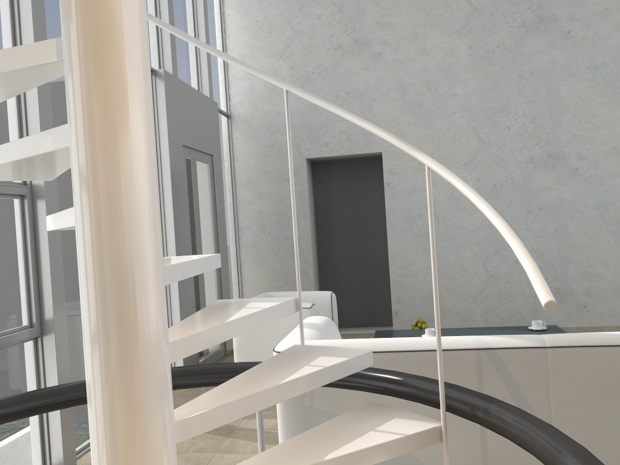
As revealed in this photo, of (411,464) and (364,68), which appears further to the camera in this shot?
(364,68)

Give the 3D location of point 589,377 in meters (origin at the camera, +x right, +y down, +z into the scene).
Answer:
(1.25, 0.65, 2.40)

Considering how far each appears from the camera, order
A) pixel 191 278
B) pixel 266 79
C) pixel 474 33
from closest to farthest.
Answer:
1. pixel 266 79
2. pixel 191 278
3. pixel 474 33

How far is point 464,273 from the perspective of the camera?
6098 mm

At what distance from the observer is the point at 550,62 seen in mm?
5889

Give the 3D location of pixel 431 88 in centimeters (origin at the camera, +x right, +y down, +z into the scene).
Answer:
(138, -164, 611)

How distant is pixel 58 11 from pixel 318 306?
2.94 metres

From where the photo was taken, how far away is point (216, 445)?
3.27m

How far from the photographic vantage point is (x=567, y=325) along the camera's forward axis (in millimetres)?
5922

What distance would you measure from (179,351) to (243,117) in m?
5.30

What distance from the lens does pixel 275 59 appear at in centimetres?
642

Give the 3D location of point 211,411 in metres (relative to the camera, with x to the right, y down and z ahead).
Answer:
(-0.28, 0.50, 1.50)

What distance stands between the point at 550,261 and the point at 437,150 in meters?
1.75

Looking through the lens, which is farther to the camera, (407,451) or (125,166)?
(407,451)

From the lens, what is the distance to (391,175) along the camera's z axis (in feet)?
20.4

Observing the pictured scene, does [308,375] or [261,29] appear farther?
[261,29]

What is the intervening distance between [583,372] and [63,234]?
2.91m

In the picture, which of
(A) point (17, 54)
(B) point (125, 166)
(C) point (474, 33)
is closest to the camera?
(B) point (125, 166)

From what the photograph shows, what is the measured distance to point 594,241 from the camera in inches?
231

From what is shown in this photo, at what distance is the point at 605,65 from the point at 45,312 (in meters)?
5.89

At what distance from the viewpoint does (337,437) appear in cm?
175

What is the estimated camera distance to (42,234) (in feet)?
9.64

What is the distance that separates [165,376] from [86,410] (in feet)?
8.00
